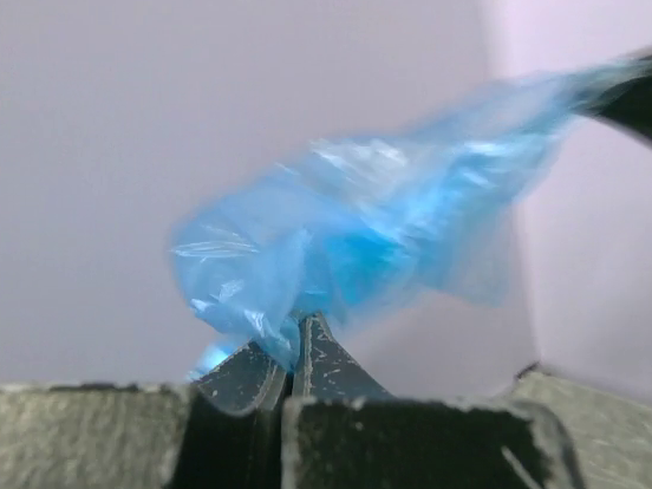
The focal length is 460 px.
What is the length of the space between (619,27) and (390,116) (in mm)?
326

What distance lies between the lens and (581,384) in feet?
2.815

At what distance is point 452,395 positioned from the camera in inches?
31.96

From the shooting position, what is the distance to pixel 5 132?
1.292 feet

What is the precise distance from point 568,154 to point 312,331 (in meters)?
0.787

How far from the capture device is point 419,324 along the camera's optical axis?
28.64 inches

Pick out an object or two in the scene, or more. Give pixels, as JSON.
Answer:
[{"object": "bag", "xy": [359, 234]}]

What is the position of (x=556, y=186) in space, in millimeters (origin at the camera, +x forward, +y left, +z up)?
(801, -399, 101)

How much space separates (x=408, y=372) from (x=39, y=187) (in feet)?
1.855

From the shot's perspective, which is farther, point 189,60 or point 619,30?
point 619,30

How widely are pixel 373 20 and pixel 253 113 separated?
0.209 metres

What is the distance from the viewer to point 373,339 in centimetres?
67.5

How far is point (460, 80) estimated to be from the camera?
0.689m

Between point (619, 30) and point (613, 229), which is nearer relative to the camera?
point (619, 30)

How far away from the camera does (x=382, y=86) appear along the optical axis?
2.003 feet

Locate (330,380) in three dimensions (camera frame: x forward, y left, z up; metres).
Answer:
(0.082, -0.001, -0.024)

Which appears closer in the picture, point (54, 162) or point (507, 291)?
point (54, 162)

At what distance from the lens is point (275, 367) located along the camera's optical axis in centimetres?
8.9
